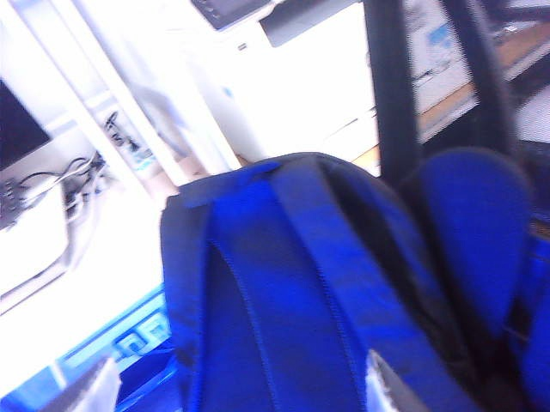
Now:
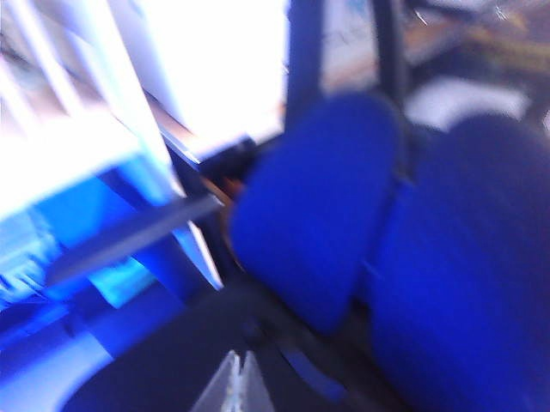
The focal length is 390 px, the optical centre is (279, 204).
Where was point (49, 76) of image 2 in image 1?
[165, 167]
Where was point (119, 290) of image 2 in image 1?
hidden
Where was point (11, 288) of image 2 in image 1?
[145, 341]
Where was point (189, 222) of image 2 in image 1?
hidden
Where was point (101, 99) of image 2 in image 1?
hidden
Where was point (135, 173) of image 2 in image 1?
hidden
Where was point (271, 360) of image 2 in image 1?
out of view
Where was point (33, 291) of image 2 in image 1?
[163, 342]
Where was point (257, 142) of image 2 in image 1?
hidden
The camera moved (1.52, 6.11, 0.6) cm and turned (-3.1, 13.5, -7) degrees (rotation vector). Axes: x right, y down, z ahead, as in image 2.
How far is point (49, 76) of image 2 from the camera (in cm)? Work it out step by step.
Match in image 1: (165, 167)
Lens distortion: small
Corrected for the turn = (165, 167) rotated by (3.1, -13.5, 7) degrees = (62, 119)
Shift in y = 119 − 76 = 43 px
Pixels from centre = 119 − 204 = -85 px
Depth = (focal length × move down − pixels from centre × move ahead) / shift = (390 × 6.11 − (-85) × 0.6) / 43 = (2382.9 − (-51)) / 43 = 2433.9 / 43 = 56.6 cm
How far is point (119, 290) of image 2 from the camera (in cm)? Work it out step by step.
Match in image 1: hidden, so can't triangulate
Estimated depth ≈ 73.6 cm
